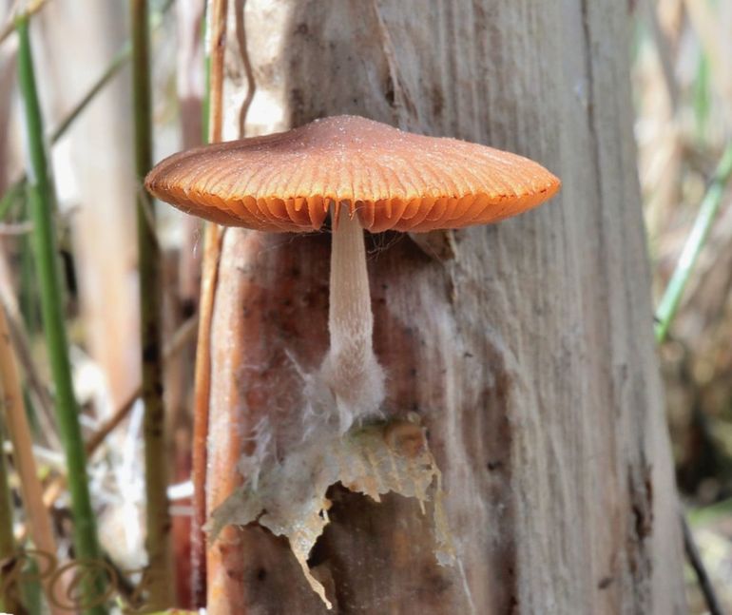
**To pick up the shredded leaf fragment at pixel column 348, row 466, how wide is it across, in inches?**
0.5

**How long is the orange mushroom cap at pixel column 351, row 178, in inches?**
0.7

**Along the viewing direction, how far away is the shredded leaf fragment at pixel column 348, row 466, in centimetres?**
6.5

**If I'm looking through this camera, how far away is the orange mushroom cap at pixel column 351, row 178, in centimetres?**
5.5

